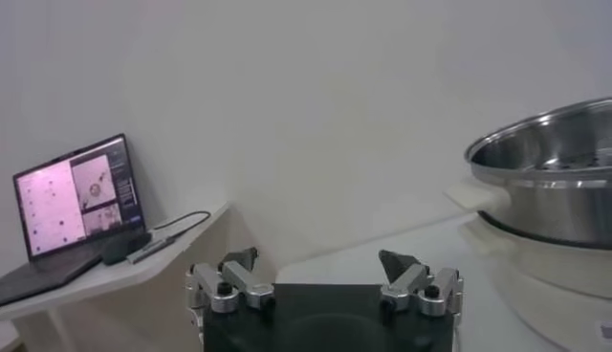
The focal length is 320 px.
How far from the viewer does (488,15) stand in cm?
65.6

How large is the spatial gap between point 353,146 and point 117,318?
909 mm

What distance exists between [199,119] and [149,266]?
1.418 ft

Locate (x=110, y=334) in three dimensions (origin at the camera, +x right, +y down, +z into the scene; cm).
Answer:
(-63.1, 49.3, 100.8)

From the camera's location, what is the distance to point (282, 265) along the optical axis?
0.844m

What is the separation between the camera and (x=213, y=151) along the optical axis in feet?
2.714

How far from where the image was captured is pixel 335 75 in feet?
2.415

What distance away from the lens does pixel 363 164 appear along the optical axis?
2.499 feet

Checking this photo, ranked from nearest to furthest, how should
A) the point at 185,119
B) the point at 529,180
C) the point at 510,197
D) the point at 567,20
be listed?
the point at 529,180
the point at 510,197
the point at 567,20
the point at 185,119

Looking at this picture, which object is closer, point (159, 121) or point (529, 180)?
point (529, 180)

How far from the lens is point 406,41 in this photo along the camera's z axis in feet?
2.278

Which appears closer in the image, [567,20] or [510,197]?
[510,197]

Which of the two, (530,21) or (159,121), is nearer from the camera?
(530,21)

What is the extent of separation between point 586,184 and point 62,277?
0.770 metres

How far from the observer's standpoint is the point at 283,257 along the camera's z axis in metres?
0.842

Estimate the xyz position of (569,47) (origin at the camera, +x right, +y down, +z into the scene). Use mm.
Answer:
(540, -274, 642)

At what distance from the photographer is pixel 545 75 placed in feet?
2.160

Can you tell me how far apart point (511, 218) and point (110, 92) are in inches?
37.53

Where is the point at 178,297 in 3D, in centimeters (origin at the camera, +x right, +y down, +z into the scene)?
(-38.0, 34.7, 93.4)

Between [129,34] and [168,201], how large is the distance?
17.59 inches

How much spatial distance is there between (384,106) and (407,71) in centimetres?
9.0

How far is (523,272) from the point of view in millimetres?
358

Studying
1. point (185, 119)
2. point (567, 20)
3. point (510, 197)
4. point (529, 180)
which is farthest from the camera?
point (185, 119)
